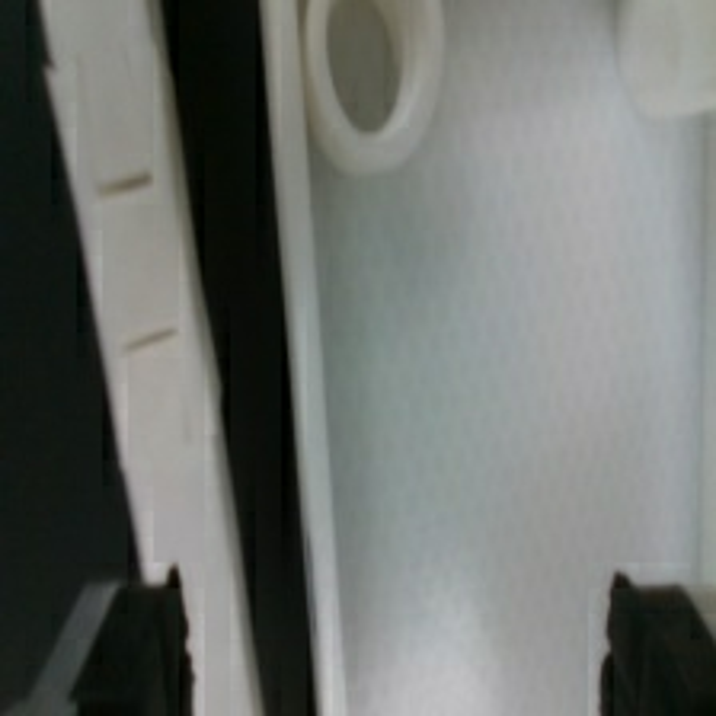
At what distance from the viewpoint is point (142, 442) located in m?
0.12

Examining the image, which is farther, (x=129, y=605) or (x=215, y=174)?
(x=215, y=174)

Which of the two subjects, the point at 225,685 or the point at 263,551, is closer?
the point at 225,685

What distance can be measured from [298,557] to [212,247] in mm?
60

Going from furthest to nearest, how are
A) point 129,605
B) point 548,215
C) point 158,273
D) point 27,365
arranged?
point 548,215 → point 27,365 → point 158,273 → point 129,605

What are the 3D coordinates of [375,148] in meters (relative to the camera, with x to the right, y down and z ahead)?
(0.003, -0.030, 0.134)

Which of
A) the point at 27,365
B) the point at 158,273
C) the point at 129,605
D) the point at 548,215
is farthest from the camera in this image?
the point at 548,215

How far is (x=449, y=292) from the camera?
0.534 ft

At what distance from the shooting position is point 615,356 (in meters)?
0.18

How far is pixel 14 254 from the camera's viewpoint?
0.452 ft

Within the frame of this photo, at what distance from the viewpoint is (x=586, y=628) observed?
0.609ft

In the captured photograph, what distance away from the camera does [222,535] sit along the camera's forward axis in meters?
0.13

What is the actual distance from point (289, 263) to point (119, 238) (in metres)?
0.05

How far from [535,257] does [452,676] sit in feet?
0.28

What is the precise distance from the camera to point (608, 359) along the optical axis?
17.8cm

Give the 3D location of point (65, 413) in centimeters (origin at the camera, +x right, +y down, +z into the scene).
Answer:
(-8.5, 1.0, 14.4)

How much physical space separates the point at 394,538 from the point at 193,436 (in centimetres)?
7.1

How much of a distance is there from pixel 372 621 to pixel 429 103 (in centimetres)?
9.5

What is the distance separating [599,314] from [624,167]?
0.03 meters

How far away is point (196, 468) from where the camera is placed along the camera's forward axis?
0.12 metres

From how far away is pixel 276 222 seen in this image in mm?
151

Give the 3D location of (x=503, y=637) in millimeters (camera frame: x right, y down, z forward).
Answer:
(50, 57, 179)
